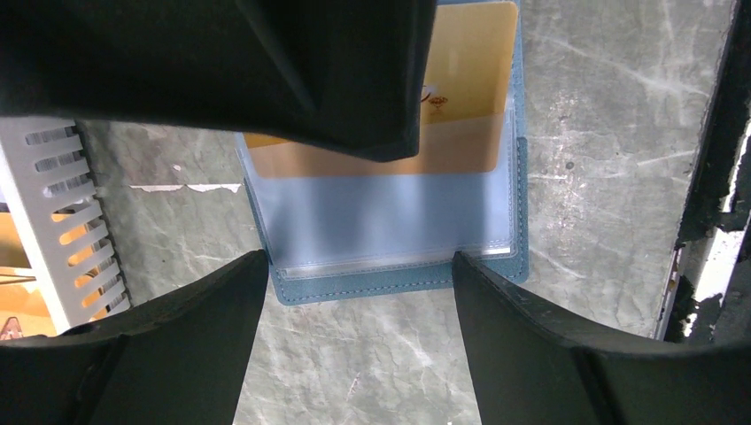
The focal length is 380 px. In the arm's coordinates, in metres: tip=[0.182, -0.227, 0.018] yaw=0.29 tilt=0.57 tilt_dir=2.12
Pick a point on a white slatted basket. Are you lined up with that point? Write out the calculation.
White slatted basket: at (45, 181)
Going straight down, the gripper lands at: (360, 256)
Gap right in the image ≈ -0.112 m
Gap up in the image ≈ 0.031 m
Image right, in the arm's axes = (cos(yaw), sin(yaw)) = (cos(0.29), sin(0.29)) = (0.958, 0.286)
Image up, in the arm's axes = (-sin(yaw), cos(yaw)) = (-0.286, 0.958)
Move = gap right * image right + gap up * image up = -0.112 * (0.958, 0.286) + 0.031 * (-0.286, 0.958) = (-0.116, -0.002) m
Target = tip + move = (0.182, -0.227) + (-0.116, -0.002) = (0.066, -0.229) m
Distance to move = sqrt((-0.116)^2 + (-0.002)^2) = 0.116 m
Lined up (within 0.02 m)? 0.116 >= 0.02, so no
